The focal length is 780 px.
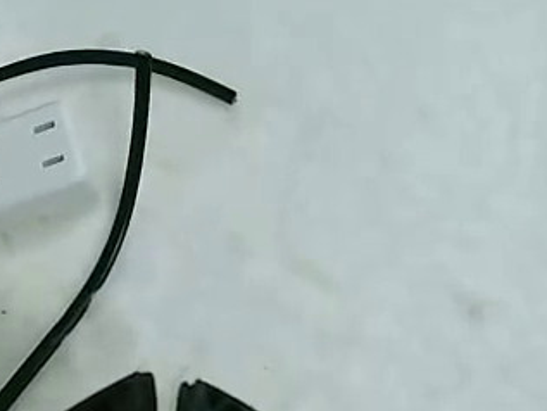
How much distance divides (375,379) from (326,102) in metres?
0.091

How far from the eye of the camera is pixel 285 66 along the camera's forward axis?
266 millimetres

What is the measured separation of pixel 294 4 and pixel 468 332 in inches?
4.90

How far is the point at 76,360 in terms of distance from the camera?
0.231 metres

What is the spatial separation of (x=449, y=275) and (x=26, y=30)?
0.166m

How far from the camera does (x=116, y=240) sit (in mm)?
242

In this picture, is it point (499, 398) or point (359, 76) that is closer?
point (499, 398)

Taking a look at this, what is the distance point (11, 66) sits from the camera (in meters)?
0.265

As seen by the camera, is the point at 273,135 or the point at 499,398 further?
the point at 273,135

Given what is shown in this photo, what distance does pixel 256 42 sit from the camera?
27.0 centimetres

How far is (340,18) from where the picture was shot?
0.272 metres

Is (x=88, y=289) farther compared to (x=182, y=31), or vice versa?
(x=182, y=31)

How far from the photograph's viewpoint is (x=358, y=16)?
10.71 inches

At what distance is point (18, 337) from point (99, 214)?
0.153 ft

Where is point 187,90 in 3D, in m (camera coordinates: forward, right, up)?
(0.264, -0.029, 0.038)

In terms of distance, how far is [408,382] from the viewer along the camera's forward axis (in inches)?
8.89

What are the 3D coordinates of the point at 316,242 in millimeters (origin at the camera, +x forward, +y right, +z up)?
(243, 13, -12)

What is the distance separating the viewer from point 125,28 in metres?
0.274

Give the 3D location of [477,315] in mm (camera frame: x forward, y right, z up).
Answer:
(233, 60, -32)

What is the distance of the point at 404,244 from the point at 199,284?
0.064m

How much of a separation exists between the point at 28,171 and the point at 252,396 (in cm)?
9.6
